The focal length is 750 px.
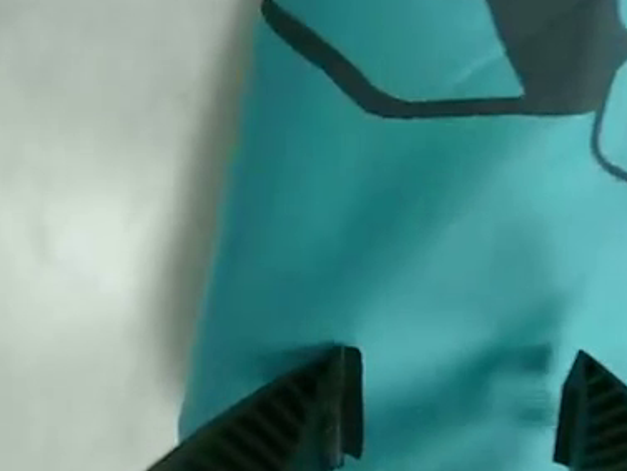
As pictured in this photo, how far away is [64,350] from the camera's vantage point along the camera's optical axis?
6.50 inches

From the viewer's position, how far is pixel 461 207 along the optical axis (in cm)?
14.2

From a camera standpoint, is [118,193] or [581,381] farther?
[118,193]

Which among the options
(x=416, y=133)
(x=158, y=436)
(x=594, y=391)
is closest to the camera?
(x=594, y=391)

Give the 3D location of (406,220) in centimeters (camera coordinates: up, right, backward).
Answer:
(0.3, 1.8, -14.4)

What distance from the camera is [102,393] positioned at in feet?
0.549

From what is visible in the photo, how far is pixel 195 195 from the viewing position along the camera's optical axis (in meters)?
0.155

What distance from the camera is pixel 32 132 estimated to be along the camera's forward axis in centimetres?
15.3

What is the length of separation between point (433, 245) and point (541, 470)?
0.055 m

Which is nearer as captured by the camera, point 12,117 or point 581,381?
point 581,381

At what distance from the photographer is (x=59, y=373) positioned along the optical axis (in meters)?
0.167

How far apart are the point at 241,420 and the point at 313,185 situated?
52 millimetres

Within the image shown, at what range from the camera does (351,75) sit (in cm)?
14.0

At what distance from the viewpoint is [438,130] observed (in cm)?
14.0

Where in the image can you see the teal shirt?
(519, 200)

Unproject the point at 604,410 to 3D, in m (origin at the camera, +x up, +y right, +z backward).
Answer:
(-0.026, 0.044, -0.109)

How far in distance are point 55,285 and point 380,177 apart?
7.1cm

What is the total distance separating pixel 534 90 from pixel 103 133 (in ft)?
0.272
